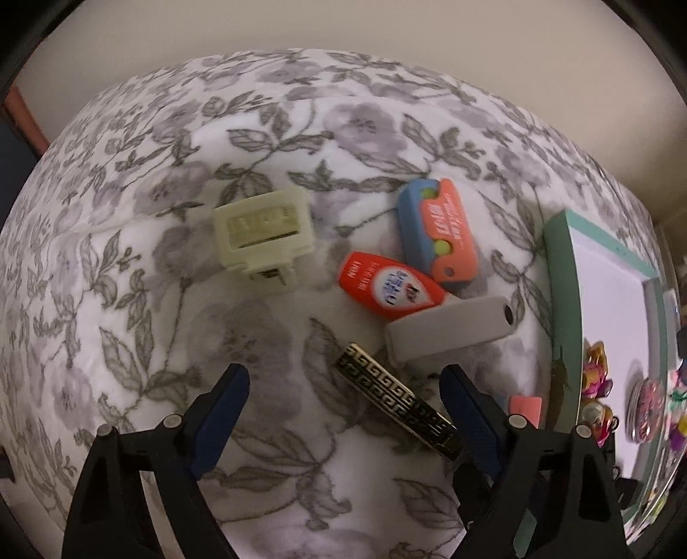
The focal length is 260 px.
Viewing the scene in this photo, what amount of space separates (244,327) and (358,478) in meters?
0.101

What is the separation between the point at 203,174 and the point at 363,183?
0.395ft

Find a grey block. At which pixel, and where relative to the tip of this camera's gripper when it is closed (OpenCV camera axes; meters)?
(451, 333), offset (0.042, -0.020, -0.035)

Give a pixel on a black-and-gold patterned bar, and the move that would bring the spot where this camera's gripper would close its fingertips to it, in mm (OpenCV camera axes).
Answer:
(397, 406), offset (25, 15, -21)

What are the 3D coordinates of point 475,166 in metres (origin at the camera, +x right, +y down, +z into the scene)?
(0.108, -0.105, 0.177)

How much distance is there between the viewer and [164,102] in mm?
207

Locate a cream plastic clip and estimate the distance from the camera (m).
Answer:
(264, 232), 0.127 m

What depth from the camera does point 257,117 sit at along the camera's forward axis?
187 mm

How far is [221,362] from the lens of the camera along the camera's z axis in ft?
0.422

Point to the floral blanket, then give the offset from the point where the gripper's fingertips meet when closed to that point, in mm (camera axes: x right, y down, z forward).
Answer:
(129, 258), offset (-153, -61, 13)

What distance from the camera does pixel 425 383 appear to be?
0.130 meters

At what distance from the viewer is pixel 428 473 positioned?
115 mm

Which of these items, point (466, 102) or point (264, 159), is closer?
point (264, 159)

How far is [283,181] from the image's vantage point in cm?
16.4

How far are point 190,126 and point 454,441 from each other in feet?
1.046

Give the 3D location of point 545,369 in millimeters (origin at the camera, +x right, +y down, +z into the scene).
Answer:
(135, 49, 133)

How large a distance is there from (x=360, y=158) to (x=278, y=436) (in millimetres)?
185

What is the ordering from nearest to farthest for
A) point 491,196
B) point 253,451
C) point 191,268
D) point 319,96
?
point 253,451, point 191,268, point 491,196, point 319,96

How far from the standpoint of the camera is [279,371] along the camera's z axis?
129mm

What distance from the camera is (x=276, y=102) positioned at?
193 mm

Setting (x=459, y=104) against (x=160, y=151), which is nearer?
(x=160, y=151)

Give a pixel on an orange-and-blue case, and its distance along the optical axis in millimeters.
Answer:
(438, 234), 134 millimeters
